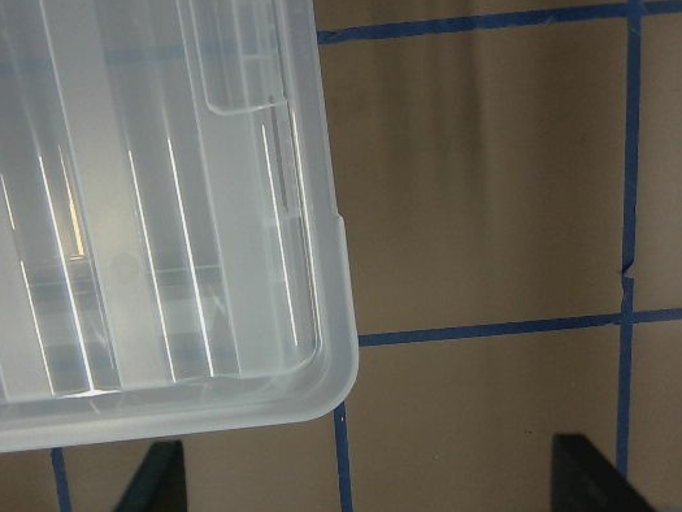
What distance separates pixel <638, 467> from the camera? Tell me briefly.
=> The camera is 21.0 inches from pixel <638, 467>.
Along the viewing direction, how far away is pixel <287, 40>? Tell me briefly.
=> 10.4 inches.
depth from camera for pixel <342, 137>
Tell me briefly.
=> The depth is 17.8 inches.
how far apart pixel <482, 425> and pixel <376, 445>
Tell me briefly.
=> I'd say 3.6 inches.
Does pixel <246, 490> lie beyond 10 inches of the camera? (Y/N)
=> Y
